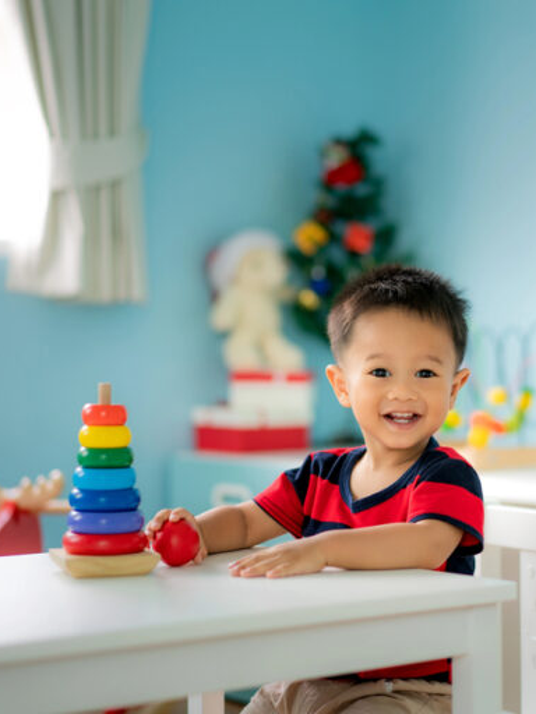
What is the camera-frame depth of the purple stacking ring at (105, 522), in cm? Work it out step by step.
Edges: (67, 522), (144, 523)
Physical span across the view ≈ 8.0 cm
Apparent span = √((144 − 67)² + (523 − 522)²) = 77 px
Focal length ≈ 1120 px
Distance = focal length × physical span ÷ apparent span = 1120 × 8.0 ÷ 77 = 116.4 cm
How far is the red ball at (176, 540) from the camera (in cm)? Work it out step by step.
Edges: (151, 544), (200, 543)
Physical span across the view ≈ 5.5 cm
Apparent span = √((200 − 151)² + (544 − 543)²) = 49 px
Distance = focal length × physical span ÷ apparent span = 1120 × 5.5 ÷ 49 = 125.7 cm
